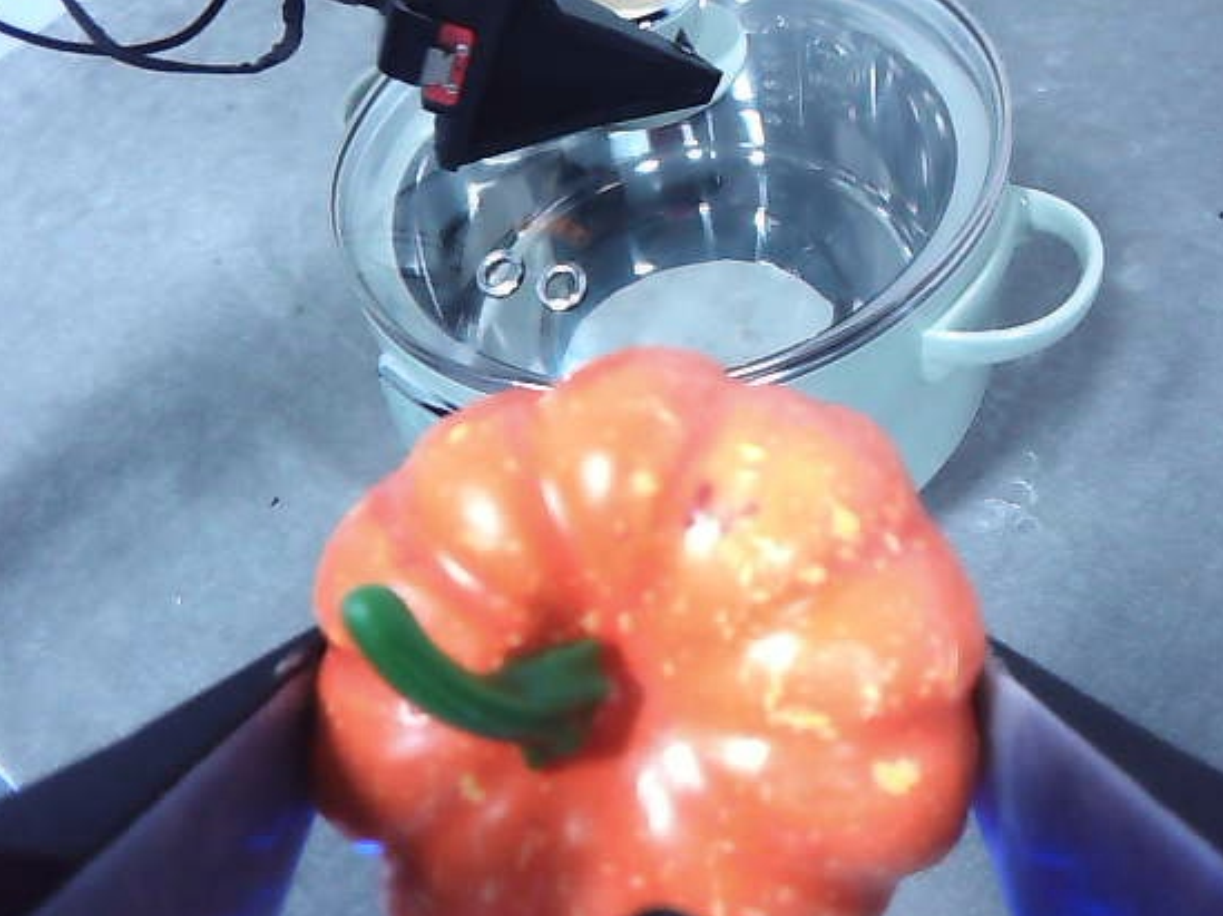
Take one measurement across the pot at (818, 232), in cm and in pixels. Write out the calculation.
Actual size ≈ 27.4 cm
Edges: (338, 161), (1097, 233)
Size in pixels = √((1097 - 338)² + (233 - 161)²) = 762 px
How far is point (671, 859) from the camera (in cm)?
9.1
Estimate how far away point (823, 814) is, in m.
0.085
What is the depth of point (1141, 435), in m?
0.420
